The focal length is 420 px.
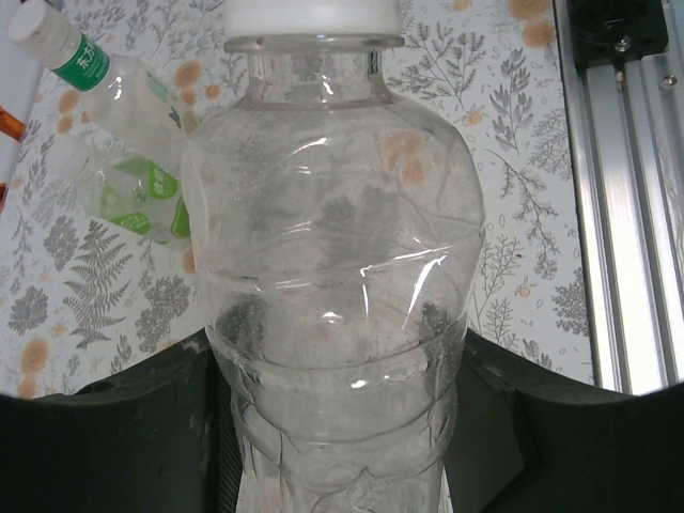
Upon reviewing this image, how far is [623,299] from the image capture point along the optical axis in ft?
1.048

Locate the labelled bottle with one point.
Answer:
[118,150]

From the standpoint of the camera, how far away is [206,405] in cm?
9.6

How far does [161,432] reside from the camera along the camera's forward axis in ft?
0.240

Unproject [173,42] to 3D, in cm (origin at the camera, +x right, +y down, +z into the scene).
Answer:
(-22.2, -29.1, 56.1)

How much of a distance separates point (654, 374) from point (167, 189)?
0.426m

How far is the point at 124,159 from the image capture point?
367 millimetres

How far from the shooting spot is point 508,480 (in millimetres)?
72

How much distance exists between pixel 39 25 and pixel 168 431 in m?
0.354

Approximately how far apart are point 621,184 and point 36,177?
68.9cm

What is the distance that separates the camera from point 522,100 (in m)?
0.388

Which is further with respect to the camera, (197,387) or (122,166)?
(122,166)

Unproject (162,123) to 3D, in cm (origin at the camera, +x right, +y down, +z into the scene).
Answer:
(-17.0, -13.0, 40.3)

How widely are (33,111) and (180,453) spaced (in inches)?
28.59

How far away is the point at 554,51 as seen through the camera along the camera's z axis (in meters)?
0.392

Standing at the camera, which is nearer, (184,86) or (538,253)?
(538,253)

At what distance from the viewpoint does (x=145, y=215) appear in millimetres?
377

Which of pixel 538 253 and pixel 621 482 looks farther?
pixel 538 253
